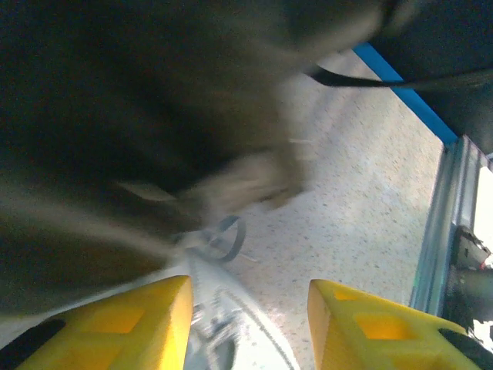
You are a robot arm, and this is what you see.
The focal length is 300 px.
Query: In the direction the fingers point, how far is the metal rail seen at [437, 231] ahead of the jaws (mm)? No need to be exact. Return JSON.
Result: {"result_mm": 288}
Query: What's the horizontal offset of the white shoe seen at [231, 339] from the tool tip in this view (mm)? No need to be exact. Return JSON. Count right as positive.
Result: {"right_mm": -11}
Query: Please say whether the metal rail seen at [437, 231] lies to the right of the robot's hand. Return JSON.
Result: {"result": true}
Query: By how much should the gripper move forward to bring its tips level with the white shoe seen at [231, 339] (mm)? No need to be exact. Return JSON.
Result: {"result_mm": 48}
